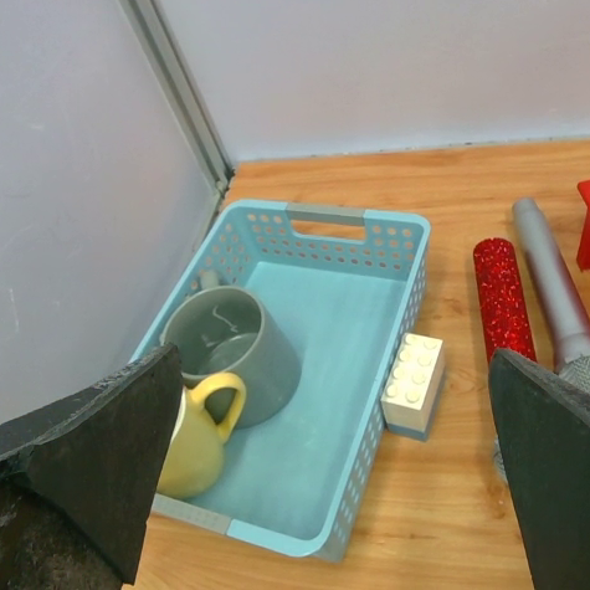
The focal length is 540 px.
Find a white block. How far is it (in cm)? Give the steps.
Pixel: (413, 385)
Endpoints: (400, 426), (427, 336)
Apparent size = sqrt((427 - 400)^2 + (426 - 336)^2) = 94 px
Actual size: about 7.2 cm
Depth = focal length * actual size / apparent size = 540 * 7.2 / 94 = 41.4 cm
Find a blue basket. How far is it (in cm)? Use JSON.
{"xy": [339, 286], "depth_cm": 55.4}
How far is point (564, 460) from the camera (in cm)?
10.1
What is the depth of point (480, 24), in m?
0.560
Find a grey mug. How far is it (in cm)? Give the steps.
Pixel: (222, 329)
Endpoints: (181, 305), (289, 399)
Apparent size = sqrt((289 - 181)^2 + (399 - 305)^2) = 143 px
Actual size: about 12.4 cm
Depth = focal length * actual size / apparent size = 540 * 12.4 / 143 = 46.8 cm
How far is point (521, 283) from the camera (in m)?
0.480
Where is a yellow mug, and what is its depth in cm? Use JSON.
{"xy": [193, 466], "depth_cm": 40.3}
